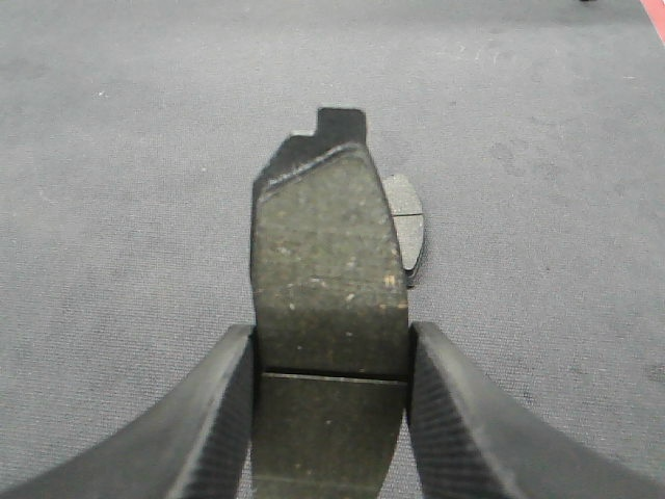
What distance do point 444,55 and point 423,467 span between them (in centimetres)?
56.5

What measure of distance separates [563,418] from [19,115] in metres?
0.578

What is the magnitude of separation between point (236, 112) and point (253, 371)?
0.459 metres

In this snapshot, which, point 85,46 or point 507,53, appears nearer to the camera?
point 507,53

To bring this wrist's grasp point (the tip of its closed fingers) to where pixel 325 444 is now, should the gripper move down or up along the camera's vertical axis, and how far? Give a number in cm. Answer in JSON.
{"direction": "down", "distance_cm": 1.8}

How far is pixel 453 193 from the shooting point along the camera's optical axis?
0.449 meters

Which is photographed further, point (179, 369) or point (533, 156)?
point (533, 156)

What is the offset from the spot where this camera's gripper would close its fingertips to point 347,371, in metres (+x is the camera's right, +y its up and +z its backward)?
(0.002, 0.005, 0.027)

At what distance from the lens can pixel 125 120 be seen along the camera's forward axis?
53.7 cm

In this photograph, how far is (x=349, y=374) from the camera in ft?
0.303

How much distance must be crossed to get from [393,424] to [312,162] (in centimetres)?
6.1

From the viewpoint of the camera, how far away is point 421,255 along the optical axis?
1.307 ft

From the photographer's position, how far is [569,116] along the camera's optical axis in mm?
510

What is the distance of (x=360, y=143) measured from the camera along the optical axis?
12.2 cm

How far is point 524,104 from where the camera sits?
52.7 centimetres

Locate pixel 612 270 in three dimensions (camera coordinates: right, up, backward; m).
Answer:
(0.210, -0.028, -0.391)

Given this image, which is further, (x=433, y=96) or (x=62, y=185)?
(x=433, y=96)

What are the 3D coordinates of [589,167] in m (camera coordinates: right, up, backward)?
(0.229, 0.059, -0.463)

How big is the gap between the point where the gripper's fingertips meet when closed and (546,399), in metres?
0.262

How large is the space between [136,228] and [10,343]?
0.410 feet

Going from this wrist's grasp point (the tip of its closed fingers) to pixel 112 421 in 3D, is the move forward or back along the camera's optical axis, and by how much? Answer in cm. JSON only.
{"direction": "forward", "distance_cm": 21.4}

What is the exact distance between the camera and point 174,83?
1.891 feet

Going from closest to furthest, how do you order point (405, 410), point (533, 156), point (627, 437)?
point (405, 410), point (627, 437), point (533, 156)

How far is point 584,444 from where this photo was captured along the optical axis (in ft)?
1.025

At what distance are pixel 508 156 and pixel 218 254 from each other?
0.276 meters

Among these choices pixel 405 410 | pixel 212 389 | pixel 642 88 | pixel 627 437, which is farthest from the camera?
pixel 642 88

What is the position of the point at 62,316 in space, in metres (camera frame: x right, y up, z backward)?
(-0.202, -0.062, -0.387)
